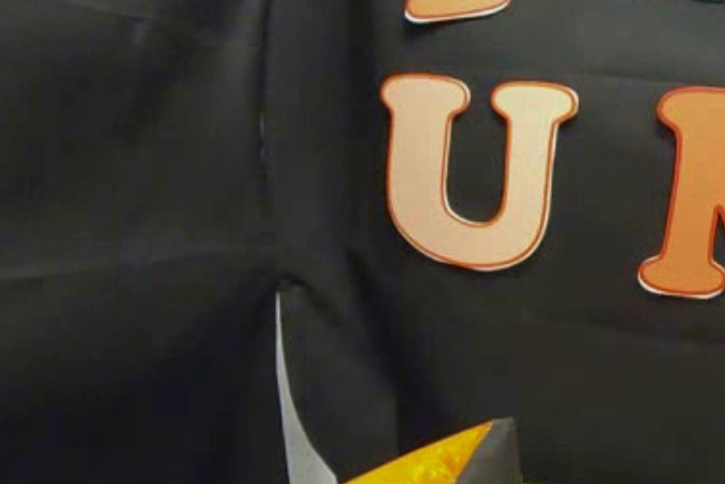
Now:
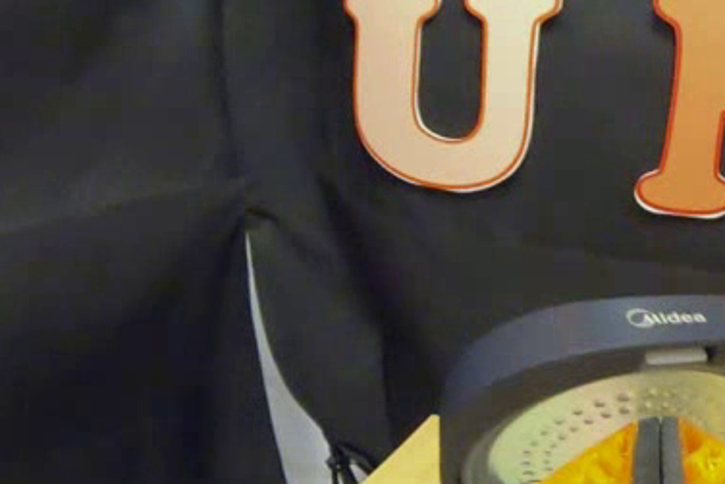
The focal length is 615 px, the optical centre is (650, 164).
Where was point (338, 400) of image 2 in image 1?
[352, 449]
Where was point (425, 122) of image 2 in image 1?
[452, 207]
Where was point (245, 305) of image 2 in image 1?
[272, 361]
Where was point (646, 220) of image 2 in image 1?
[648, 299]
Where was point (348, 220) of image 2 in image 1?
[373, 290]
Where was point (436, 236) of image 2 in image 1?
[459, 307]
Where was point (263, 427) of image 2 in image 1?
[278, 470]
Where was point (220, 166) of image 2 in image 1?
[257, 231]
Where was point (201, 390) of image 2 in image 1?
[225, 434]
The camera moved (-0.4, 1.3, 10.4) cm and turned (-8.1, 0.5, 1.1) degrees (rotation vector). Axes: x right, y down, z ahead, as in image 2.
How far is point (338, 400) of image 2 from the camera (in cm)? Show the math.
Same point in image 1: (352, 449)
Lens distortion: too large to triangulate
Depth by eye ≈ 100.2 cm
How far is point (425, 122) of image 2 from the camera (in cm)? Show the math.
Same point in image 1: (452, 207)
Lens distortion: too large to triangulate
Depth by eye ≈ 79.5 cm
